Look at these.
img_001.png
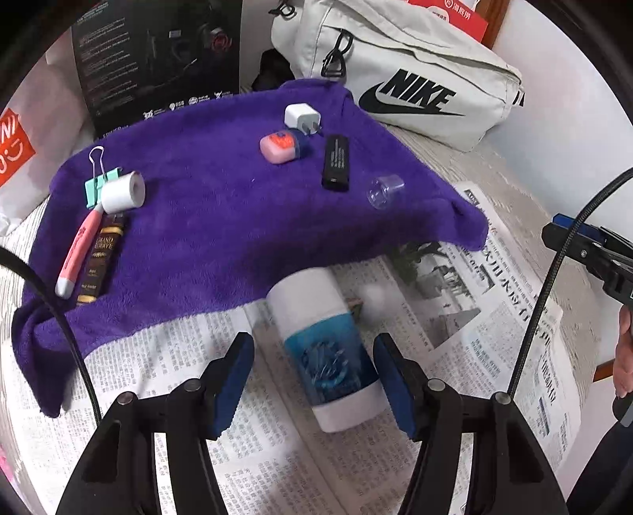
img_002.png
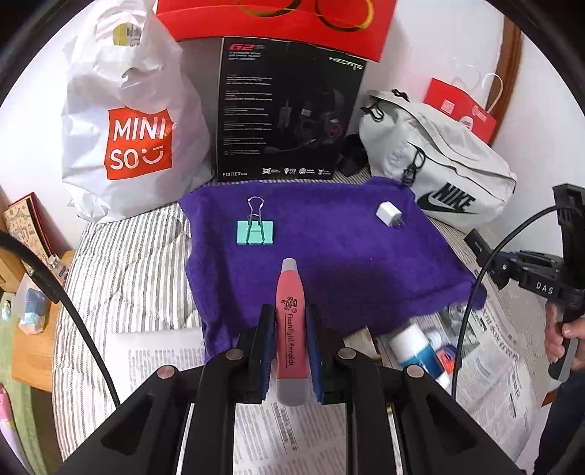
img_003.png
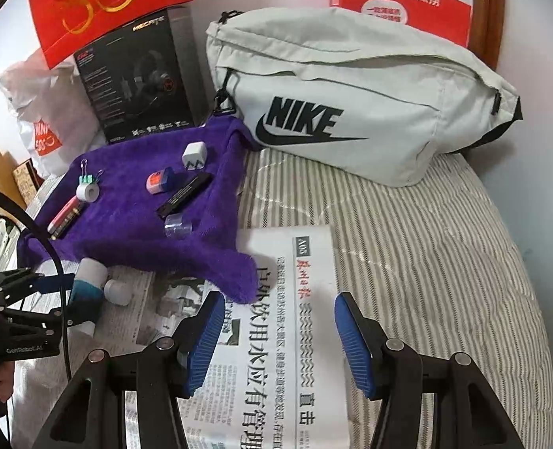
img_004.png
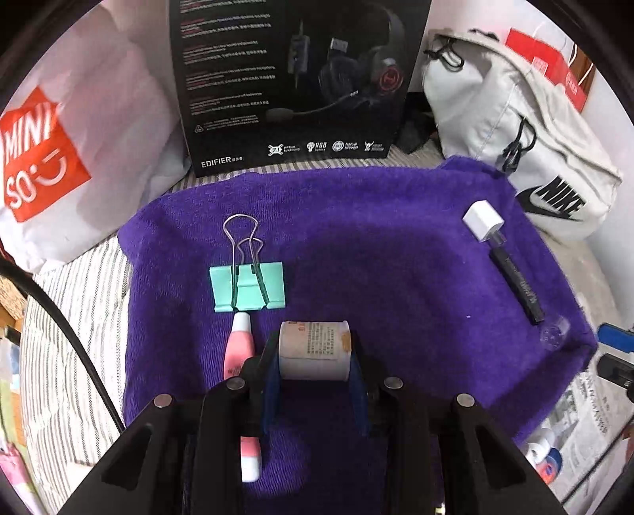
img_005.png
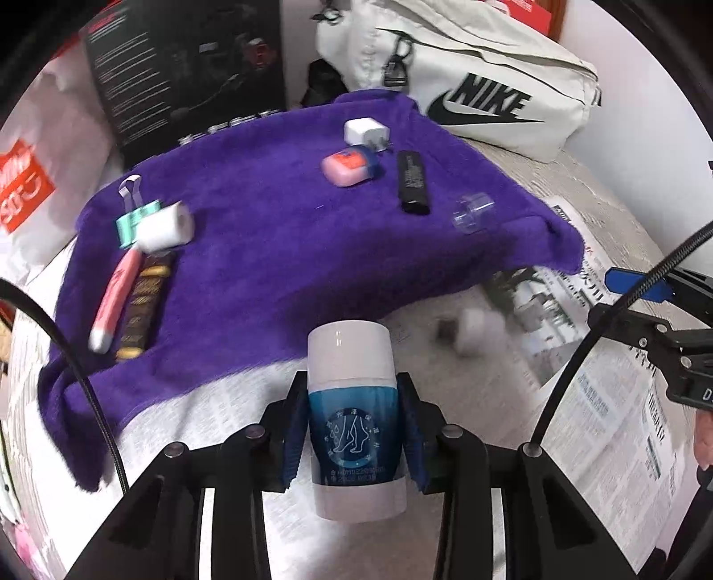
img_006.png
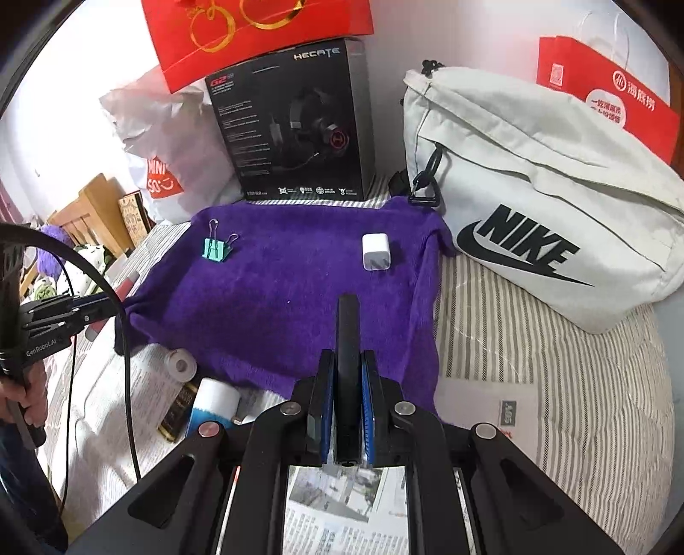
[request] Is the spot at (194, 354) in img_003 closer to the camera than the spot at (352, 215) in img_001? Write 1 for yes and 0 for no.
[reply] 1
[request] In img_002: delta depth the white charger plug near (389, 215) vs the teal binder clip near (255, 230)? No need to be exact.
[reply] 2 inches
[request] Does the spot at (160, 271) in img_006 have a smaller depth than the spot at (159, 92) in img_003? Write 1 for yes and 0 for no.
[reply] 1
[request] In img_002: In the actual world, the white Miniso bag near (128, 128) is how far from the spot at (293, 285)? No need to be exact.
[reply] 9 inches
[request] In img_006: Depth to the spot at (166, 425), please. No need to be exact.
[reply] 7 inches
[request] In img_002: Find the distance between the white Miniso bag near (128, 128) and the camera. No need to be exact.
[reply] 7 inches
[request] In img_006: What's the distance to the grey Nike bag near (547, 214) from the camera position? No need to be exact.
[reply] 6 inches
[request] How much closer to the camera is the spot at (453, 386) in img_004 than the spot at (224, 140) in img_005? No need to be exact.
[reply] 3 inches
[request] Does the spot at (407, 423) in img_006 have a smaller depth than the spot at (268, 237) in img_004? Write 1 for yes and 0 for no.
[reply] 1
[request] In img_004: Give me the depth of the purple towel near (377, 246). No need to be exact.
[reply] 7 inches
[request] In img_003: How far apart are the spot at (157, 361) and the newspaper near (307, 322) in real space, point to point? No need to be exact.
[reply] 5 inches
